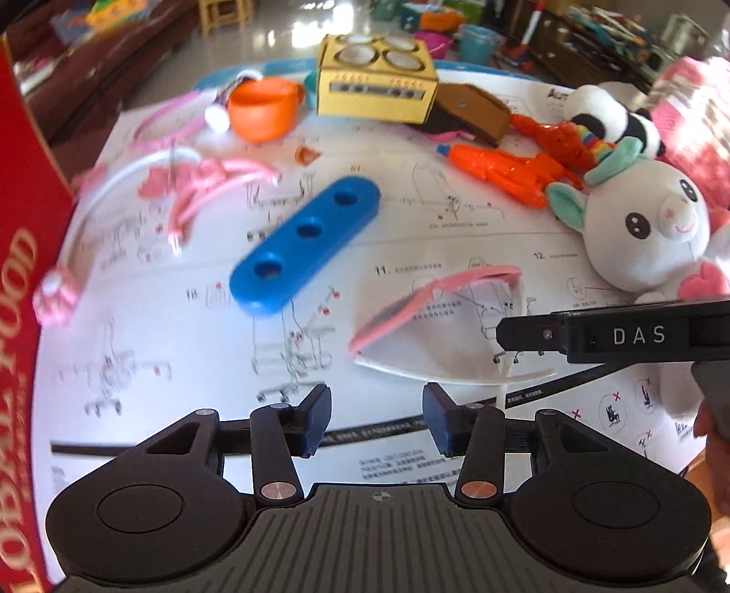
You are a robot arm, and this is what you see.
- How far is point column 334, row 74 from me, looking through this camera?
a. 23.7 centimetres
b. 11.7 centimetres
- a
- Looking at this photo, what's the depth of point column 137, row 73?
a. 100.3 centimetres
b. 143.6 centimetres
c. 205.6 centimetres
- a
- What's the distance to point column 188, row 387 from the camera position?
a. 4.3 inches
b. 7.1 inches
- b
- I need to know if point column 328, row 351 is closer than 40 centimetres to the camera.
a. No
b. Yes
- b
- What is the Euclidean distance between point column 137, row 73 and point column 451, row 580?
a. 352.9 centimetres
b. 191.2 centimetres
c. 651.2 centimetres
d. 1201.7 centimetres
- b
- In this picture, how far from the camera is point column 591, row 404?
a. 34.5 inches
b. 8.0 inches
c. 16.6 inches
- b
